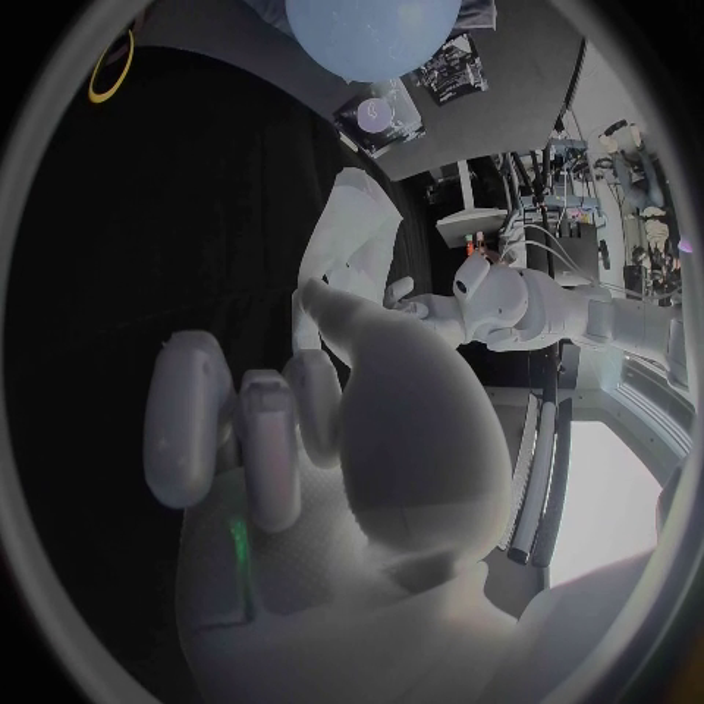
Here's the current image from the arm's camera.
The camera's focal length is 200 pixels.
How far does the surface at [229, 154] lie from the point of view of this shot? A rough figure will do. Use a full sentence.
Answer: From where the picture was taken, the surface at [229, 154] is about 385 millimetres away.
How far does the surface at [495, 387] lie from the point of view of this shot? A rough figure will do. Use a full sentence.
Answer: From where the picture was taken, the surface at [495, 387] is about 2406 millimetres away.
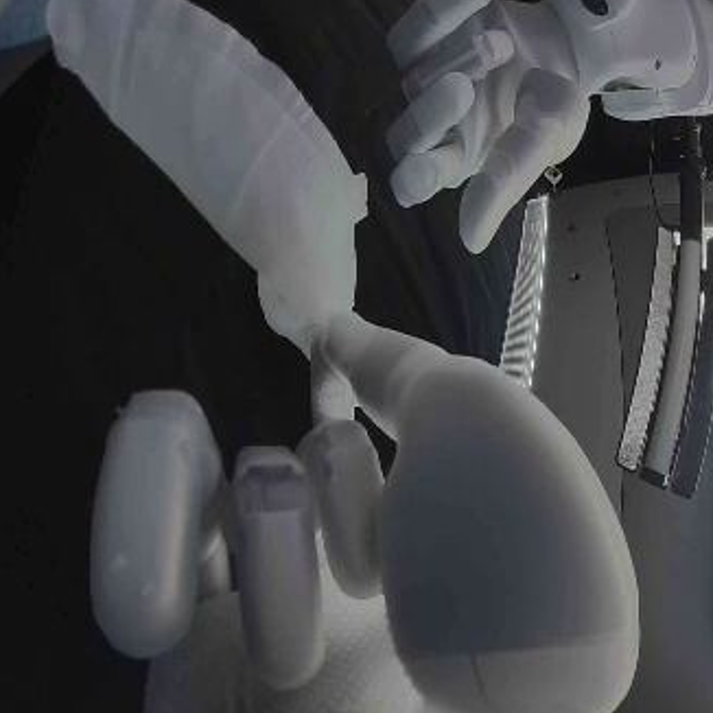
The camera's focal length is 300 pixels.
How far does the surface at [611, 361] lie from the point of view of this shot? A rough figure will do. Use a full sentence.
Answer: From where the picture was taken, the surface at [611, 361] is about 1265 millimetres away.
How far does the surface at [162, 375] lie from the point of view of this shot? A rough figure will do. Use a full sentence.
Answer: From where the picture was taken, the surface at [162, 375] is about 460 millimetres away.
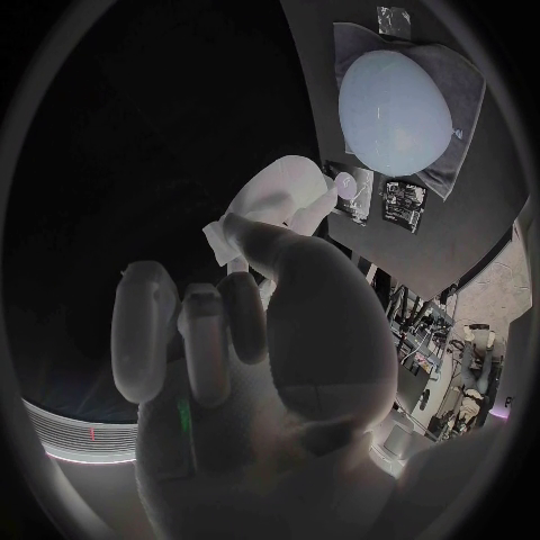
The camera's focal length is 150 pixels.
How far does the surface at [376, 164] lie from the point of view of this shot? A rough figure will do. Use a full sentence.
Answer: From where the picture was taken, the surface at [376, 164] is about 181 millimetres away.
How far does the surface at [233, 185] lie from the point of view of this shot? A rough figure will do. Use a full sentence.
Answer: From where the picture was taken, the surface at [233, 185] is about 560 millimetres away.
